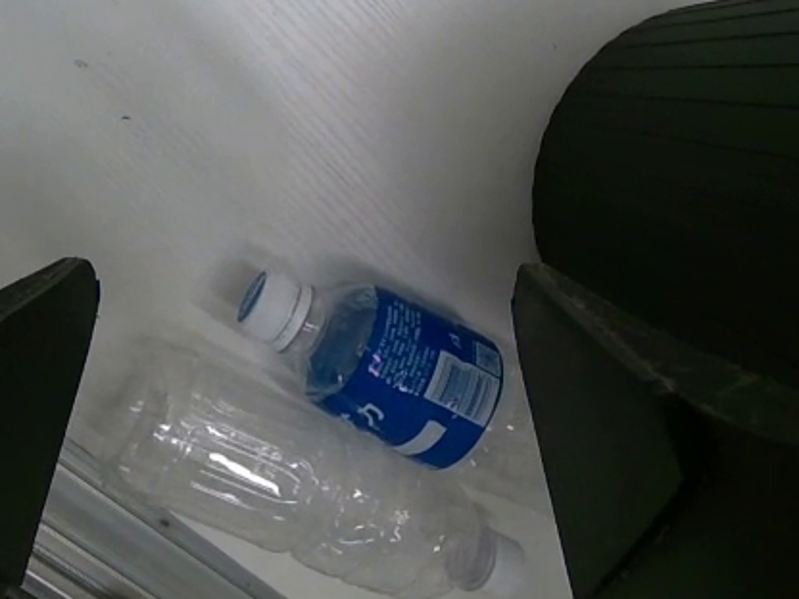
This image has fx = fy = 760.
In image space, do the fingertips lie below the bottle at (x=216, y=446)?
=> No.
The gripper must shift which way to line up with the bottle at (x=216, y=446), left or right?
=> Left.
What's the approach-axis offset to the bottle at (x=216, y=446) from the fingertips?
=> 3.6 centimeters.
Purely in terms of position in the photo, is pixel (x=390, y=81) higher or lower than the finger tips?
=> Higher.
